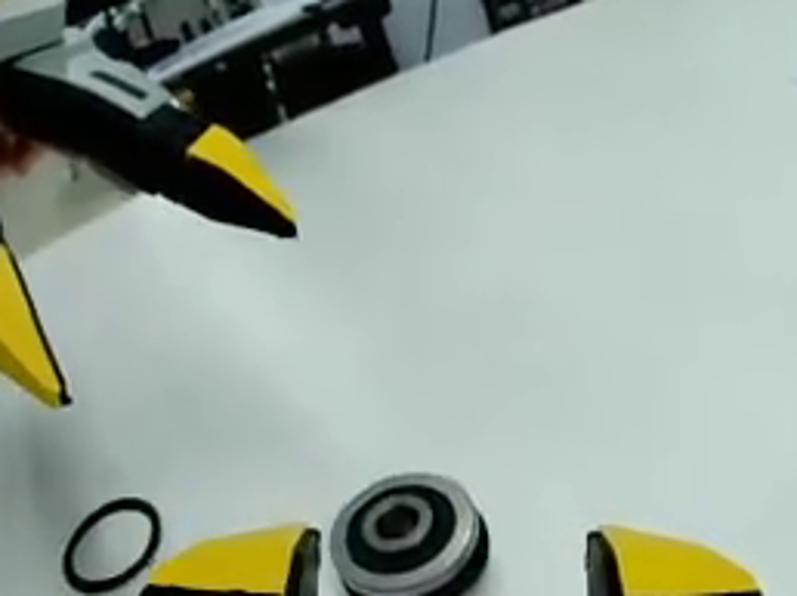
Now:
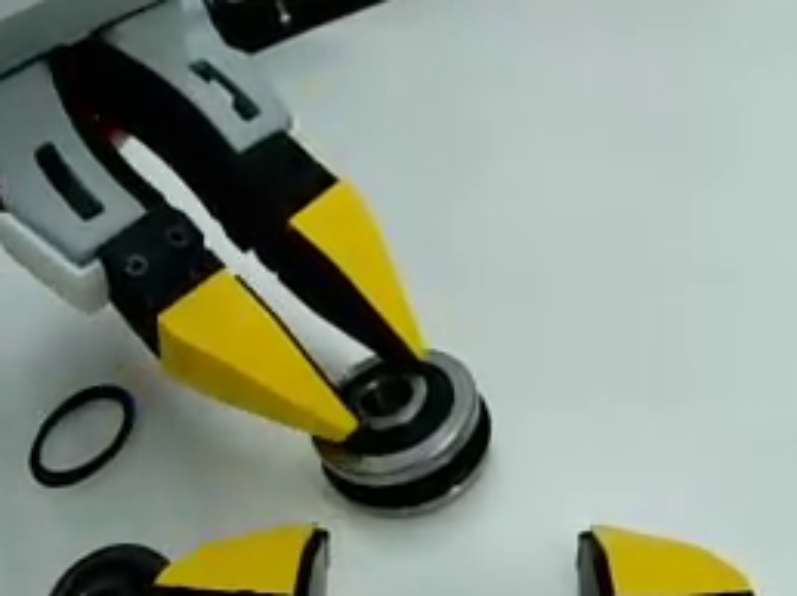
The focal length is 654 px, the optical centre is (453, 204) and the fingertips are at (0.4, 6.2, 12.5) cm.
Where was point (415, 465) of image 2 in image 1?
[421, 583]
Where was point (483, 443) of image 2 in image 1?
[483, 555]
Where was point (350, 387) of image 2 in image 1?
[362, 511]
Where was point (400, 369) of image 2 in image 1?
[406, 493]
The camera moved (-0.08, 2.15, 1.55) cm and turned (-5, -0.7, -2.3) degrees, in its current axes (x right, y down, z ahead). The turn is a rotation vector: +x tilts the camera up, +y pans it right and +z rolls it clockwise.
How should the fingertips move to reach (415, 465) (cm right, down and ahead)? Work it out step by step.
In image 1: (421, 583)
Lens distortion: too large to triangulate
Estimated depth ≈ 13.3 cm
Right of the camera ≈ -0.8 cm
Down from the camera ≈ 5.6 cm
Offset = (right, down, depth) - fingertips = (-0.8, 5.6, 13.3) - (0.4, 6.2, 12.5) = (-1.2, -0.6, 0.8) cm
Between the fingers? maybe
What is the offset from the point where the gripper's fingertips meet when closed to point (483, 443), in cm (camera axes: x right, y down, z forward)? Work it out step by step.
In image 1: (483, 555)
Lens distortion: too large to triangulate
Estimated depth ≈ 14.6 cm
Right of the camera ≈ 0.7 cm
Down from the camera ≈ 5.6 cm
Offset = (right, down, depth) - fingertips = (0.7, 5.6, 14.6) - (0.4, 6.2, 12.5) = (0.3, -0.6, 2.1) cm
Between the fingers? no
